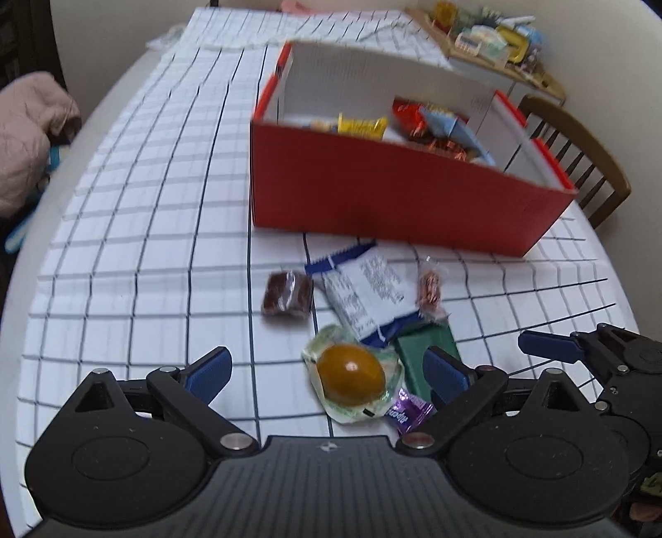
- For this image, determine the depth of point (124, 327).
- Approximately 7.9 inches
- If I'm looking through this camera, how far away is point (458, 374)?
- Approximately 3.9 inches
- Tell me if point (247, 42) is farther away than point (92, 328). Return a boolean.
- True
- Range to point (64, 226)?
- Approximately 9.2 inches
- I want to know how far point (271, 191) is from the camera.
- Approximately 9.0 inches
- Find the distance between point (287, 229) and the camera.
- Approximately 10.6 inches
- Can you measure point (92, 328) to point (287, 229)?
- Approximately 7.4 inches
